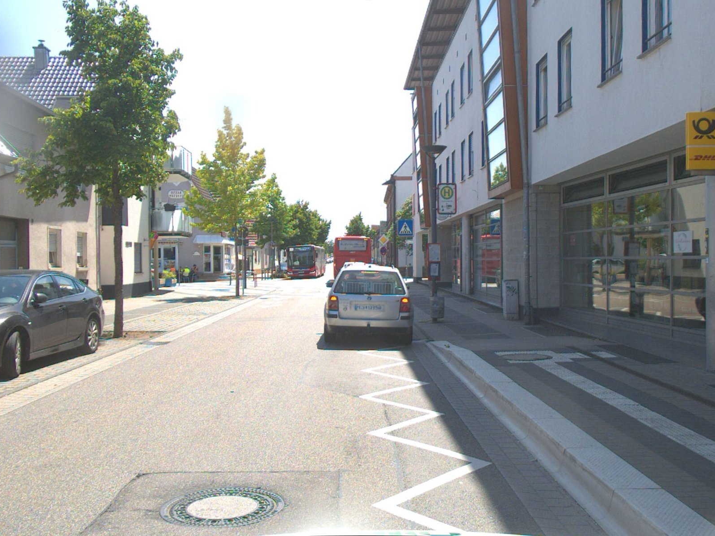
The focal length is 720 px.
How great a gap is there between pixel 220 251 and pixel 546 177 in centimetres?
4560

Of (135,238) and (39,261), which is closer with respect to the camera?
(39,261)

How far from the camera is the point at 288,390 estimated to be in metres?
8.66

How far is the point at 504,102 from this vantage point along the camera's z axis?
1733 centimetres

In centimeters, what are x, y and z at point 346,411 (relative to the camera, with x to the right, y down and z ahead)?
(-11, 141, 745)

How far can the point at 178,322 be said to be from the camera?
62.8 feet

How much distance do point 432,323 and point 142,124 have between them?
8.06 meters

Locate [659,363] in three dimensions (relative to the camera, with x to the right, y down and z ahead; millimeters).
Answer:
(3945, 1185, 9389)

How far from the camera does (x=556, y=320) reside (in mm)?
16501

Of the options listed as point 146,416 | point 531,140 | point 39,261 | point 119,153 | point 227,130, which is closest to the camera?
point 146,416

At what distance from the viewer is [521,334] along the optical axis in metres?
14.8

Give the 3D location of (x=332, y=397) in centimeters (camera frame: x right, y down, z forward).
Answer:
(-29, 141, 824)

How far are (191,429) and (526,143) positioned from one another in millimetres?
12541

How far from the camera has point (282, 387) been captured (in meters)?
8.88

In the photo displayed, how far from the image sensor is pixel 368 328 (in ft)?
42.7

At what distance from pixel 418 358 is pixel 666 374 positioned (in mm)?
4054

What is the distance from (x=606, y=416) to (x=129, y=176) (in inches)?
494

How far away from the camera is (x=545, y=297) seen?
1708 centimetres

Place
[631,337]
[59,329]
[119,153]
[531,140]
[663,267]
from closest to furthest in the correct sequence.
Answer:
1. [59,329]
2. [631,337]
3. [663,267]
4. [119,153]
5. [531,140]

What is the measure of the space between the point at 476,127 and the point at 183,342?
14.1m

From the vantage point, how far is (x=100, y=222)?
28.5 meters

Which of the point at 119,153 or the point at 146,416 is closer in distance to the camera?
the point at 146,416

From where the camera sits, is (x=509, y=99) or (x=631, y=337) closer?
(x=631, y=337)
